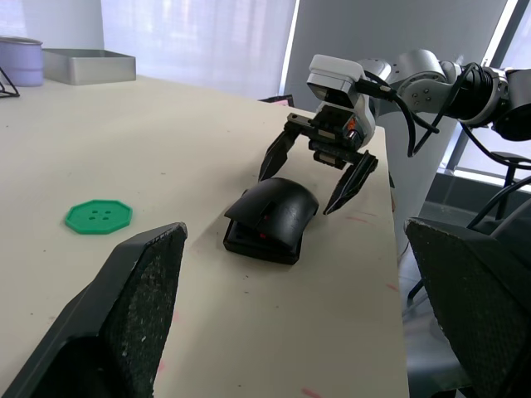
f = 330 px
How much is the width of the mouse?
0.060 meters.
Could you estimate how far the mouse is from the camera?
0.252 meters.
